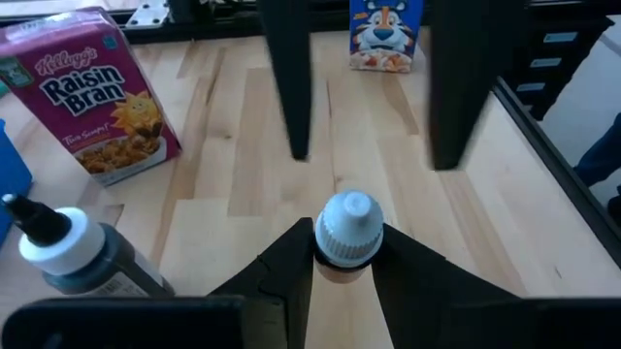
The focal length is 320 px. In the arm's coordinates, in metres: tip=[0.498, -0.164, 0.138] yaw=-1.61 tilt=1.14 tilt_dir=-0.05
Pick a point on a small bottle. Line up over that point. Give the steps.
Small bottle: pixel (350, 223)
Spot straight below the gripper: (330, 342)
Offset right in the image ≈ -0.001 m
Offset up in the image ≈ -0.017 m (as if seen from straight overhead; perspective puts the point's pixel above the landing spot)
Image right, in the arm's axes = (cos(yaw), sin(yaw)) = (cos(-1.61), sin(-1.61)) = (-0.039, -0.999)
Image up, in the arm's axes = (-sin(yaw), cos(yaw)) = (0.999, -0.039)
Move = offset right × image right + offset up × image up = -0.001 × (-0.039, -0.999) + (-0.017) × (0.999, -0.039) = (-0.017, 0.002) m
Goal = tip + move = (0.498, -0.164) + (-0.017, 0.002) = (0.481, -0.162) m
Length of the move = √((-0.017)² + 0.002²) = 0.017 m
Lined up already (within 0.02 m)? 0.017 < 0.02, so yes
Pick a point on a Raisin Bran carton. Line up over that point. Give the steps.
Raisin Bran carton: pixel (97, 97)
Spot straight below the gripper: (330, 342)
Offset right in the image ≈ -0.165 m
Offset up in the image ≈ 0.135 m
Image right, in the arm's axes = (cos(yaw), sin(yaw)) = (cos(-1.61), sin(-1.61)) = (-0.039, -0.999)
Image up, in the arm's axes = (-sin(yaw), cos(yaw)) = (0.999, -0.039)
Move = offset right × image right + offset up × image up = -0.165 × (-0.039, -0.999) + 0.135 × (0.999, -0.039) = (0.141, 0.160) m
Goal = tip + move = (0.498, -0.164) + (0.141, 0.160) = (0.639, -0.004) m
Length of the move = √(0.141² + 0.160²) = 0.213 m
Lined up already (within 0.02 m)? 0.213 ≥ 0.02, so no
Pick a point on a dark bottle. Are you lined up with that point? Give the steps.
Dark bottle: pixel (72, 257)
Spot straight below the gripper: (330, 342)
Offset right in the image ≈ -0.113 m
Offset up in the image ≈ 0.006 m
Image right, in the arm's axes = (cos(yaw), sin(yaw)) = (cos(-1.61), sin(-1.61)) = (-0.039, -0.999)
Image up, in the arm's axes = (-sin(yaw), cos(yaw)) = (0.999, -0.039)
Move = offset right × image right + offset up × image up = -0.113 × (-0.039, -0.999) + 0.006 × (0.999, -0.039) = (0.010, 0.113) m
Goal = tip + move = (0.498, -0.164) + (0.010, 0.113) = (0.508, -0.051) m
Length of the move = √(0.010² + 0.113²) = 0.113 m
Lined up (within 0.02 m)? 0.113 ≥ 0.02, so no
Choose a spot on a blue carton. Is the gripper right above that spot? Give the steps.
Blue carton: pixel (385, 35)
Spot straight below the gripper: (330, 342)
Offset right in the image ≈ 0.068 m
Offset up in the image ≈ 0.281 m
Image right, in the arm's axes = (cos(yaw), sin(yaw)) = (cos(-1.61), sin(-1.61)) = (-0.039, -0.999)
Image up, in the arm's axes = (-sin(yaw), cos(yaw)) = (0.999, -0.039)
Move = offset right × image right + offset up × image up = 0.068 × (-0.039, -0.999) + 0.281 × (0.999, -0.039) = (0.278, -0.079) m
Goal = tip + move = (0.498, -0.164) + (0.278, -0.079) = (0.776, -0.243) m
Length of the move = √(0.278² + (-0.079)²) = 0.289 m
Lined up (within 0.02 m)? 0.289 ≥ 0.02, so no
